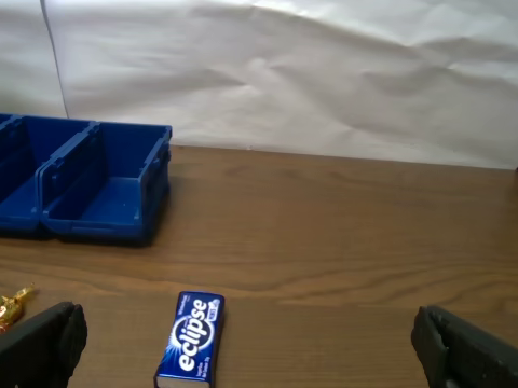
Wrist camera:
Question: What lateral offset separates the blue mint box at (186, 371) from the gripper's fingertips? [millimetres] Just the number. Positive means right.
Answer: -45

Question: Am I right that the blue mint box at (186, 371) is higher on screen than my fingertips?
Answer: no

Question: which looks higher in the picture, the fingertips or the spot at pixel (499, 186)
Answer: the spot at pixel (499, 186)

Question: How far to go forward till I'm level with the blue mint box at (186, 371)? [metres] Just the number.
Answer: 0.075

